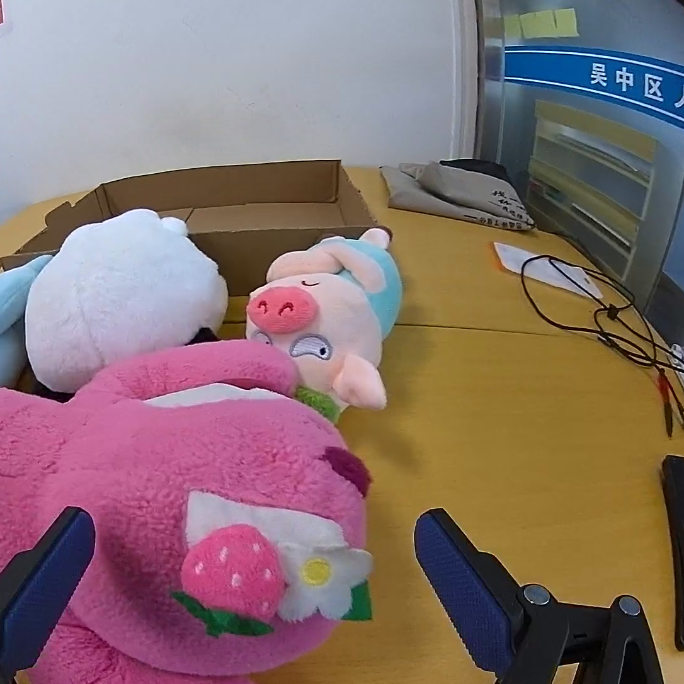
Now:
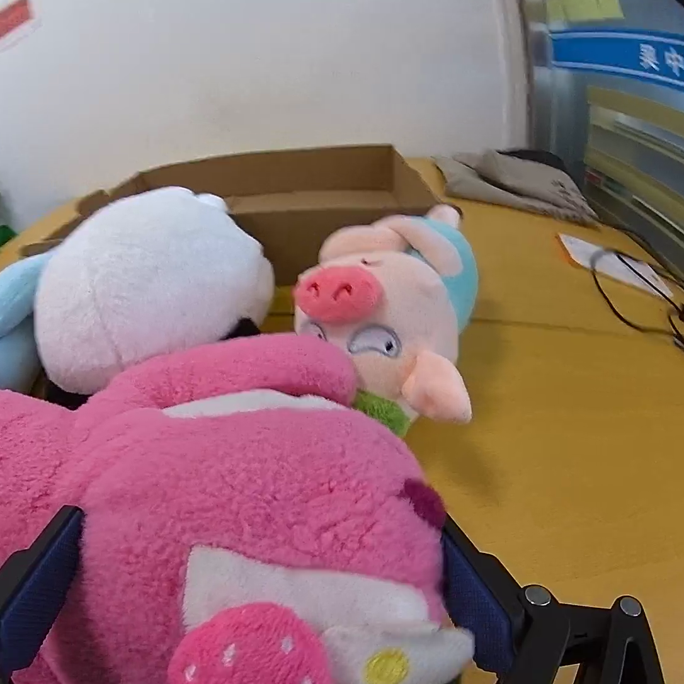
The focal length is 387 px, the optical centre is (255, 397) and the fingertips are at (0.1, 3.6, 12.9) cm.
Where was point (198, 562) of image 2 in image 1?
[195, 501]
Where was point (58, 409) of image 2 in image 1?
[52, 402]
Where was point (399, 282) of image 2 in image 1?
[331, 300]
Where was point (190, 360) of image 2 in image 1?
[163, 361]
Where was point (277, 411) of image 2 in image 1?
[236, 401]
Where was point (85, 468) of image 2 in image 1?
[88, 443]
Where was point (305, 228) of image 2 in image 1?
[255, 244]
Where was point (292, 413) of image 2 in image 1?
[246, 402]
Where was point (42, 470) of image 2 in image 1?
[50, 447]
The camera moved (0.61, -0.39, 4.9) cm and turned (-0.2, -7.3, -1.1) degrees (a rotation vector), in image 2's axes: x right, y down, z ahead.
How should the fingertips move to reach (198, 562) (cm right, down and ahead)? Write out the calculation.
In image 1: (195, 501)
Lens distortion: too large to triangulate
Depth by eye ≈ 8.7 cm
Right of the camera ≈ -1.4 cm
Down from the camera ≈ 4.0 cm
From the fingertips = (right, down, depth) - fingertips = (-1.4, 4.0, 8.7) - (0.1, 3.6, 12.9) = (-1.5, 0.4, -4.2) cm
Between the fingers? maybe
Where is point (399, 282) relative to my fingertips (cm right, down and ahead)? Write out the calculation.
In image 1: (331, 300)
Lens distortion: too large to triangulate
Depth by eye ≈ 16.8 cm
Right of the camera ≈ 6.8 cm
Down from the camera ≈ -5.4 cm
From the fingertips = (right, down, depth) - fingertips = (6.8, -5.4, 16.8) - (0.1, 3.6, 12.9) = (6.7, -9.0, 3.9) cm
Between the fingers? no
